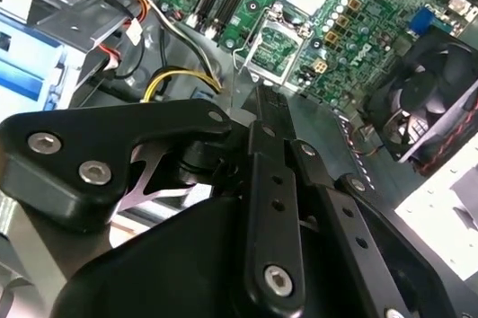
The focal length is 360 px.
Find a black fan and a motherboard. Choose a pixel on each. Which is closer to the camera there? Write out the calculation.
Black fan: pixel (429, 95), depth ≈ 26.6 cm
Motherboard: pixel (314, 1), depth ≈ 33.3 cm
Comparison: 26.6 < 33.3
Closer to the camera: black fan
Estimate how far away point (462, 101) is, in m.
0.234
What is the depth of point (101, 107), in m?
0.094
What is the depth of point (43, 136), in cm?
7.6
